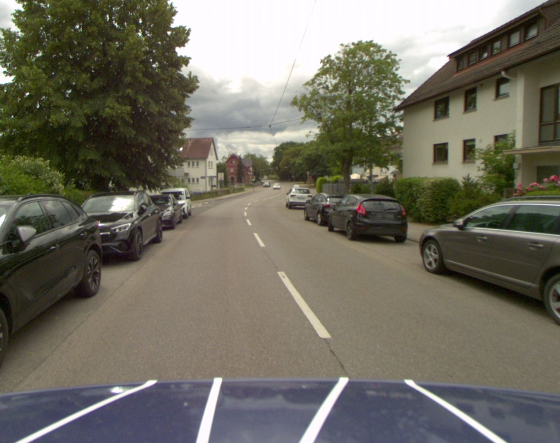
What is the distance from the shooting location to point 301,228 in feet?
54.1

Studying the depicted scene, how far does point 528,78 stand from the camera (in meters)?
16.6

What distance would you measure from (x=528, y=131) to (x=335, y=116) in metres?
12.1

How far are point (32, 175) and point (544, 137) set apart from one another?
19838mm

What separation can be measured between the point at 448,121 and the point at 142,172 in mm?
18316

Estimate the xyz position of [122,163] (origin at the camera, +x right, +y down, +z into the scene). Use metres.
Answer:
(-8.96, -3.18, 19.48)

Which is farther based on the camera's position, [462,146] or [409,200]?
[462,146]

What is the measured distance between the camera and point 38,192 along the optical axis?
10.9 m

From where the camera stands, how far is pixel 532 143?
55.8ft

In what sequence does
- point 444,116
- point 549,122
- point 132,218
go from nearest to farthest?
point 132,218
point 549,122
point 444,116

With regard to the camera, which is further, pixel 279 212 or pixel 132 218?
pixel 279 212

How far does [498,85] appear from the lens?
19.7 meters

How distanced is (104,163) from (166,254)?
11.2m

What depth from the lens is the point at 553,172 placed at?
1687 cm

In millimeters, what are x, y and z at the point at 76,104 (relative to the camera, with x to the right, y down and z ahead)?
(-10105, -5718, 16588)

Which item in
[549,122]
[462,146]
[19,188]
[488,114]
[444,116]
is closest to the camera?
[19,188]

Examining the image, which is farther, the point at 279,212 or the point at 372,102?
the point at 372,102

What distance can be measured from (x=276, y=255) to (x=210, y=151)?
63914 millimetres

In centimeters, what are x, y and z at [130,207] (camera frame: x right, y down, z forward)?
(-423, -36, 981)

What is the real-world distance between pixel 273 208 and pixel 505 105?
16.6 meters

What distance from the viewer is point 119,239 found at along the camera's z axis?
7.61m

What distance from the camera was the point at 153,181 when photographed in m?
19.9

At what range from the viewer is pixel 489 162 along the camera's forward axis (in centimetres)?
1773
